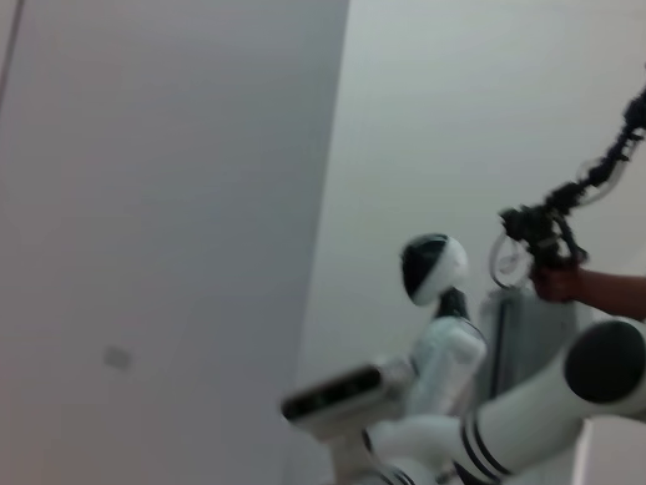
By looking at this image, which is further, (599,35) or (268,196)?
(599,35)

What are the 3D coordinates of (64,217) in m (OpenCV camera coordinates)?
(-0.307, -0.030, 0.891)

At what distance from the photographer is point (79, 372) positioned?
862 mm

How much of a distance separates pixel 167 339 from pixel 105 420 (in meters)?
0.112

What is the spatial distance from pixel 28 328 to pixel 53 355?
1.72 inches

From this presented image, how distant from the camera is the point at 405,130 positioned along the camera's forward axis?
1.671 metres

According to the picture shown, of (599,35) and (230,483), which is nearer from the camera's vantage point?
(230,483)

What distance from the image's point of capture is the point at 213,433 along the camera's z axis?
2.798ft

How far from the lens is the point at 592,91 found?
169.3 cm

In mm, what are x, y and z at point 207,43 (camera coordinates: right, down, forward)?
(-142, -247, 930)

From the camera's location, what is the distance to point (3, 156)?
0.884 meters

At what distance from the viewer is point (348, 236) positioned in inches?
63.18

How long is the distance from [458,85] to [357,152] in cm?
27.4

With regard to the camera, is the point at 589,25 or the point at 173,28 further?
the point at 589,25

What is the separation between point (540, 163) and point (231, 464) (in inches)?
42.92

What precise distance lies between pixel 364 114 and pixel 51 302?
960 mm

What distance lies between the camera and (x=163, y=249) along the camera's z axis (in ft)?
2.909

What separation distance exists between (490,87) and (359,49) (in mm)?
302

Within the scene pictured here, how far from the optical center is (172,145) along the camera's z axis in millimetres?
909

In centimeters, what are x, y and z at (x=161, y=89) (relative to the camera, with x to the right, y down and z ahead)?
(-19.7, -18.8, 91.8)

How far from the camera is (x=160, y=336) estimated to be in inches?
34.25
